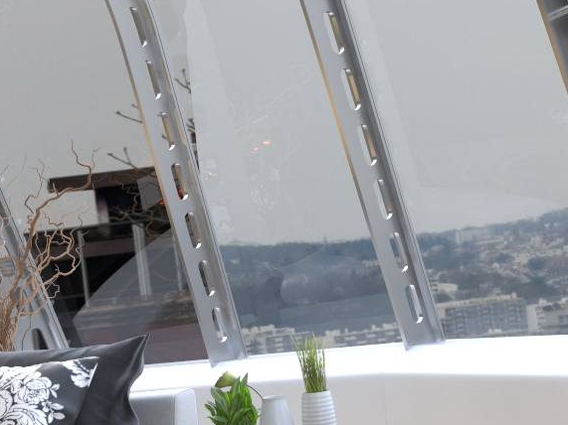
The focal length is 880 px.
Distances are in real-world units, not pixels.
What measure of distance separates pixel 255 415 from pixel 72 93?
9.85 feet

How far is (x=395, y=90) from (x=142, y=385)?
2.28 meters

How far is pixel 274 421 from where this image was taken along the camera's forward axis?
330 centimetres

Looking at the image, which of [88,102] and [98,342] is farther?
[98,342]

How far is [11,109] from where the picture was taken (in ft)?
18.8

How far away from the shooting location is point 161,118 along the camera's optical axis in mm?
5264

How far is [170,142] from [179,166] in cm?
16

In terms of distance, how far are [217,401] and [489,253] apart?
1724 millimetres

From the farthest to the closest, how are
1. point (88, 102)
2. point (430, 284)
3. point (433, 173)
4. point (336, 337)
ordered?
point (88, 102), point (336, 337), point (430, 284), point (433, 173)

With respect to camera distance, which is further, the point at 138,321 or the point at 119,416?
the point at 138,321

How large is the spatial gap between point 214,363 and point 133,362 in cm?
136

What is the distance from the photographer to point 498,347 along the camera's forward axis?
158 inches

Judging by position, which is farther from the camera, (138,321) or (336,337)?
(138,321)

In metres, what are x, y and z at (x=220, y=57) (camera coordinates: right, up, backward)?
(-0.35, 0.86, -4.99)

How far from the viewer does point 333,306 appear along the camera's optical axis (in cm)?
507

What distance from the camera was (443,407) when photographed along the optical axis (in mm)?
3980

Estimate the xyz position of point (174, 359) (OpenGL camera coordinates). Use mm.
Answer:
(-700, -949, -5684)

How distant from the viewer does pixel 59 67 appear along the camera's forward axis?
18.0 feet

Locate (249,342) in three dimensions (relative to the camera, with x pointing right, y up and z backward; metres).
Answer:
(-0.21, -0.79, -5.39)

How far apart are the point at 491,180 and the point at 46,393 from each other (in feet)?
7.15

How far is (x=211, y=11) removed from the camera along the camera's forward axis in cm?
494

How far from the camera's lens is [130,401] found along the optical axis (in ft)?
13.2

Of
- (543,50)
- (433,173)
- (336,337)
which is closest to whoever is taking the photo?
(543,50)
